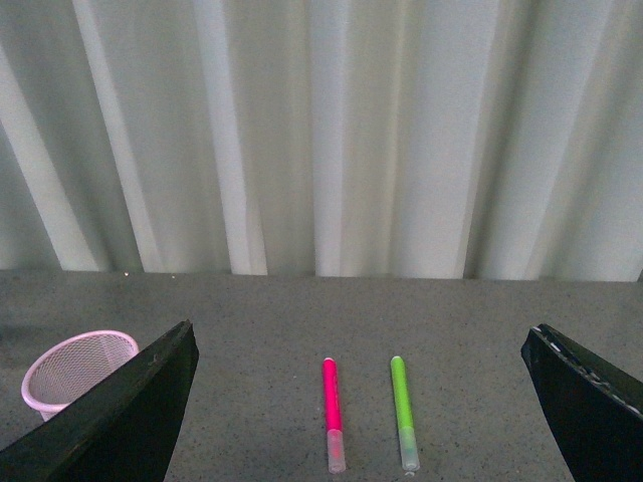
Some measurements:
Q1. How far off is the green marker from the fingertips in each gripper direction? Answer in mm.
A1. right by 79 millimeters, down by 285 millimeters, forward by 250 millimeters

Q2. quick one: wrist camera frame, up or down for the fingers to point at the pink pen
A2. down

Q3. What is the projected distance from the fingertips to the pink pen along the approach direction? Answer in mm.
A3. 228 millimeters

